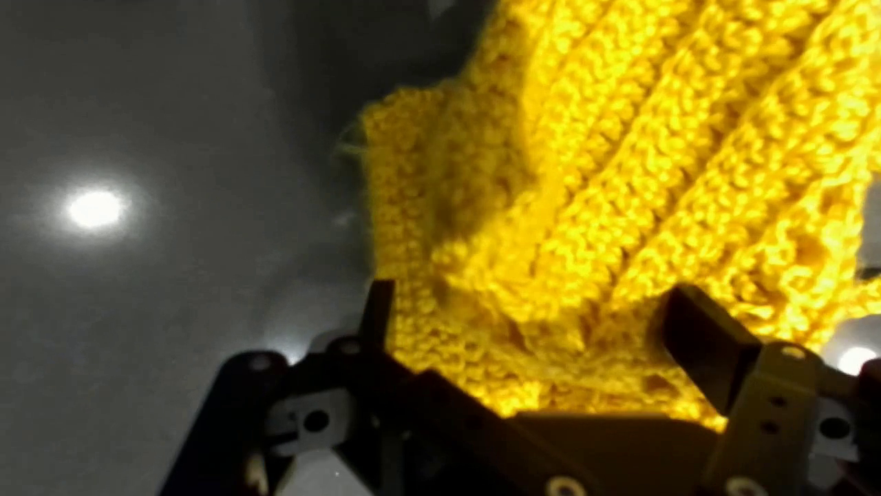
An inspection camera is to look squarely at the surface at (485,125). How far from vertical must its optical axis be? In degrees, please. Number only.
16

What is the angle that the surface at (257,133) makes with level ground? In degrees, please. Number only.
0

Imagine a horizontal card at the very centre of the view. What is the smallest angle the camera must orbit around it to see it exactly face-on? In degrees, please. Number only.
14

